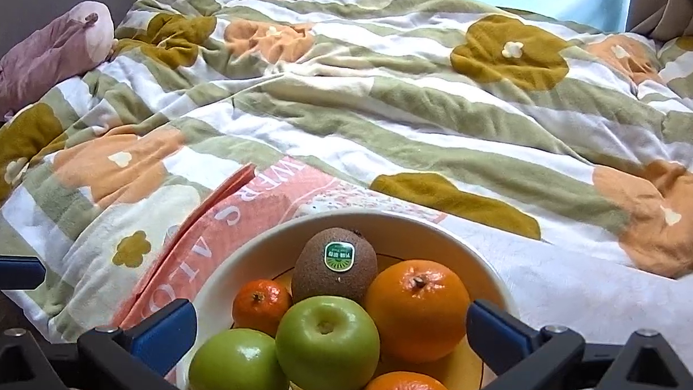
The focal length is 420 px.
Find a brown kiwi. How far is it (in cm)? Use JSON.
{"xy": [326, 267], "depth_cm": 25.3}
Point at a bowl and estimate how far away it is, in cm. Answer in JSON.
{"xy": [395, 236], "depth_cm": 28.5}
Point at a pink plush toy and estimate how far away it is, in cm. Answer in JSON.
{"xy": [77, 39], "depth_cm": 82.8}
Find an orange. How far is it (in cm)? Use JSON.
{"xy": [417, 303], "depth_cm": 21.6}
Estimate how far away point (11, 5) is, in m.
0.80
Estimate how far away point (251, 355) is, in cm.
20.8
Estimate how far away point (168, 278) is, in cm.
30.6
